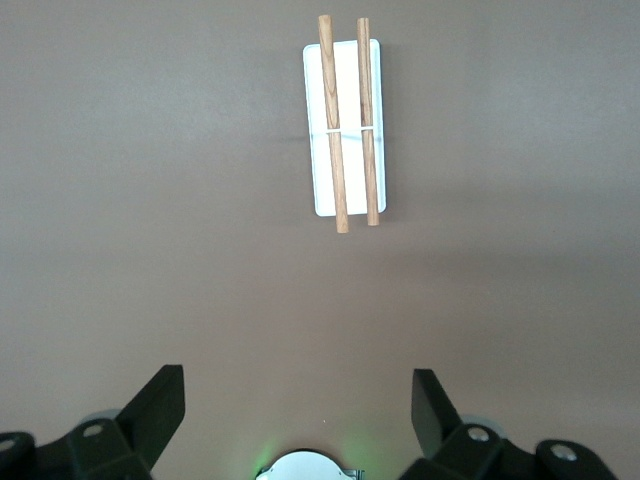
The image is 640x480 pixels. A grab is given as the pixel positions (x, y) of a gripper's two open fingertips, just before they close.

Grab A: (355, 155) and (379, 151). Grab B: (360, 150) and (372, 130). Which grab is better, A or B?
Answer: A

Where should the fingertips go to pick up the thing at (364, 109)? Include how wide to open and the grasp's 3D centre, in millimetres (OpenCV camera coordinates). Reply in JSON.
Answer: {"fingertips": [[355, 142], [377, 138]], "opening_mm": 29, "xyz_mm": [55, -132, 495]}

